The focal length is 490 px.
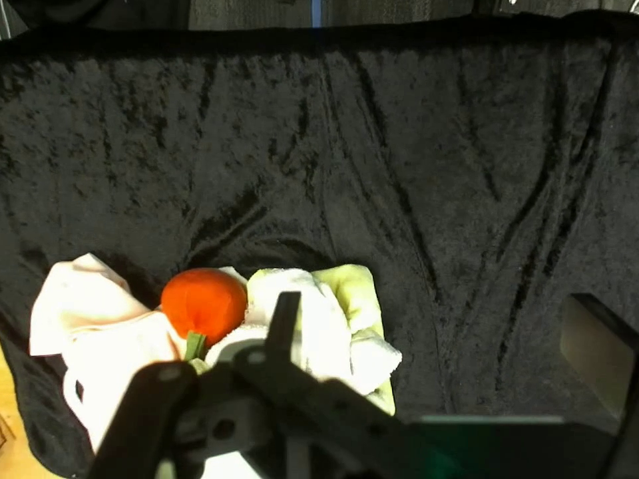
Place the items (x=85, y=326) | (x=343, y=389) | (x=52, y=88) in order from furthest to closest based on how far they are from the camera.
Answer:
(x=85, y=326) → (x=52, y=88) → (x=343, y=389)

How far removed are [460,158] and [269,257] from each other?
0.22 metres

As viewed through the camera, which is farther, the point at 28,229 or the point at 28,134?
the point at 28,229

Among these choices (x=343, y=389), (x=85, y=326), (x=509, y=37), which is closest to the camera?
(x=343, y=389)

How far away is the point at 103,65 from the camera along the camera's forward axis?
45.4 centimetres

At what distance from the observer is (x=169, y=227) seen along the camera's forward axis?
20.47 inches

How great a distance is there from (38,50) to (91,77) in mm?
56

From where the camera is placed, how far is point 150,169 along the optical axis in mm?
494

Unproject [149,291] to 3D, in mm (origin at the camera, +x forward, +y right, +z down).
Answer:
(559, -190, 58)

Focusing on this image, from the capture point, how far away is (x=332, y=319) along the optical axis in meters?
0.45

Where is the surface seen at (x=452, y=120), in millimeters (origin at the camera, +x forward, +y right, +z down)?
(442, 122, -109)

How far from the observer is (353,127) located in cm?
45.3

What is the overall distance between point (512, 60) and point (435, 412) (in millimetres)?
413

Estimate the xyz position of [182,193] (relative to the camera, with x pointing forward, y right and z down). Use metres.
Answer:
(0.501, -0.137, -0.047)

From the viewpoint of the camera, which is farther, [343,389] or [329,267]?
[329,267]

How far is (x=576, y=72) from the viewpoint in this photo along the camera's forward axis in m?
0.41

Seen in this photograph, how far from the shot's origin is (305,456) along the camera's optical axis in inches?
3.80

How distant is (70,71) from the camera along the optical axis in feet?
1.51

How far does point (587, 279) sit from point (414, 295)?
0.18 m

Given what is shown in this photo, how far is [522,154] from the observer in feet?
1.47

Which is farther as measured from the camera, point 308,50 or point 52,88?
point 52,88

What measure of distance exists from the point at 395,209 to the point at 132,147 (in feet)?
0.87

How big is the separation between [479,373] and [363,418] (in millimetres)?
525
